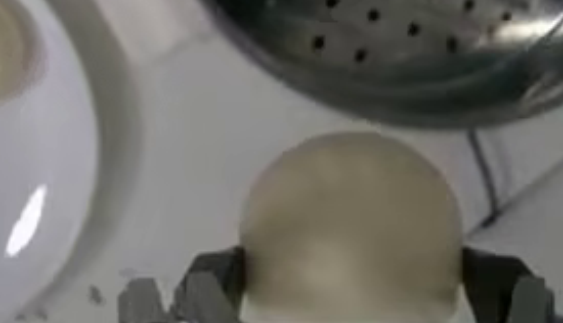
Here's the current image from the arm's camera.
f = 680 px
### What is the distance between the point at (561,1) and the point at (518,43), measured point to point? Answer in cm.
approx. 3.5 cm

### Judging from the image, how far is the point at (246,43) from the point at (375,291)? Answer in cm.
approx. 11.6 cm

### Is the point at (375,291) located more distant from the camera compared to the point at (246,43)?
no

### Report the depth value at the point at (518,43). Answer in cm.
approx. 36.3 cm

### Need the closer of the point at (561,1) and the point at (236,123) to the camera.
the point at (561,1)

